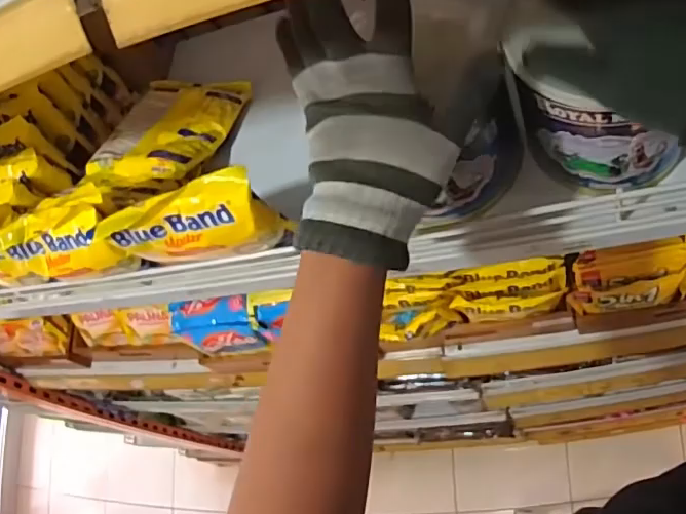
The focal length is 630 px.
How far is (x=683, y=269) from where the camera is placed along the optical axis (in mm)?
646

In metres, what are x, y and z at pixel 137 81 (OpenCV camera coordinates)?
(-0.279, -0.224, 0.785)

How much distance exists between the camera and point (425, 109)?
15.28 inches

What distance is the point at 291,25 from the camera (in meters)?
0.403

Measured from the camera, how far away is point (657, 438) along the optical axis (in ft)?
6.127

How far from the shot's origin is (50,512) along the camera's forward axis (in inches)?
104.05

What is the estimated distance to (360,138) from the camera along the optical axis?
39.2 centimetres

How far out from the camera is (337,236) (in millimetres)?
379

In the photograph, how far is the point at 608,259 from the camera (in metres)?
0.684

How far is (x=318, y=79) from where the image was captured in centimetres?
40.6
